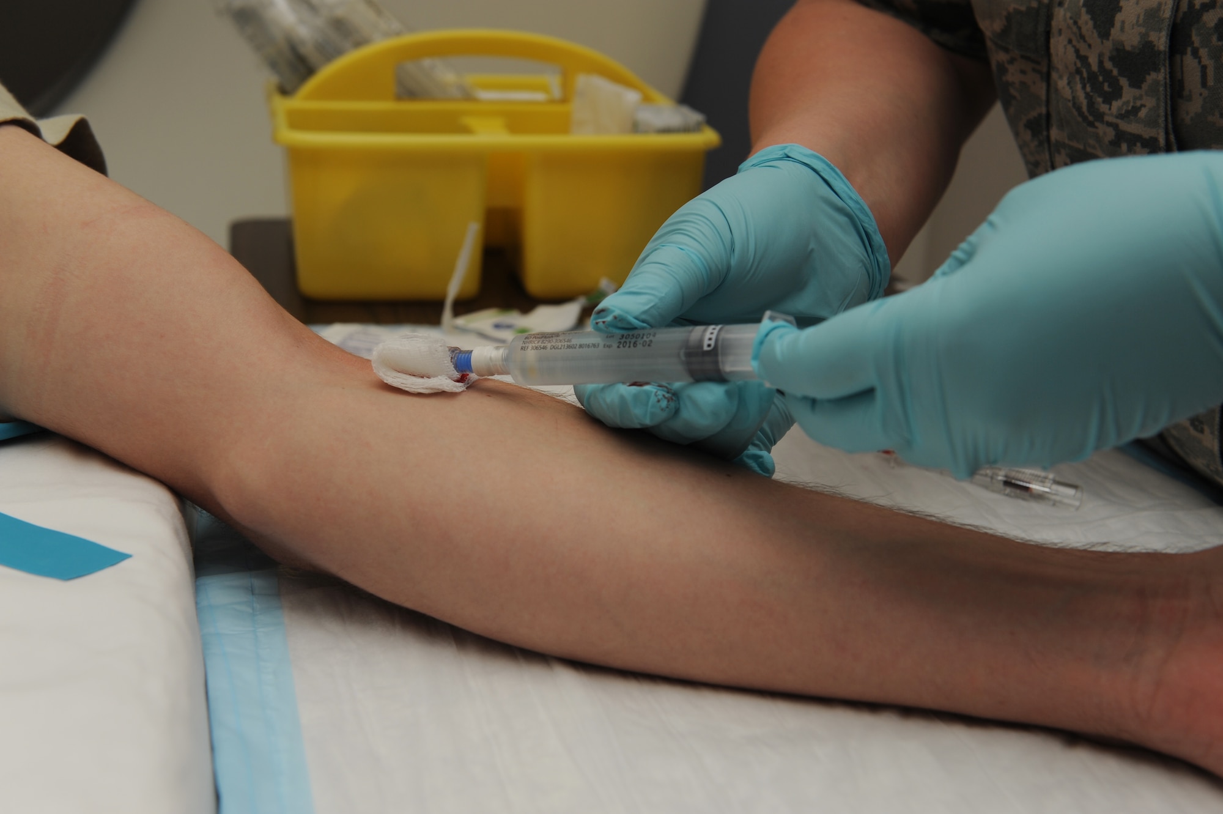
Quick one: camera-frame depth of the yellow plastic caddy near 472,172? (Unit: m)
0.778
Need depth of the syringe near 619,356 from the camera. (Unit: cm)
46.9
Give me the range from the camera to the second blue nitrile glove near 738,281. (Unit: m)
0.504
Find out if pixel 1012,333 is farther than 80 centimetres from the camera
no
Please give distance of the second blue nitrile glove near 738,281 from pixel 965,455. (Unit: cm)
13.2
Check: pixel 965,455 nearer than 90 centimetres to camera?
yes
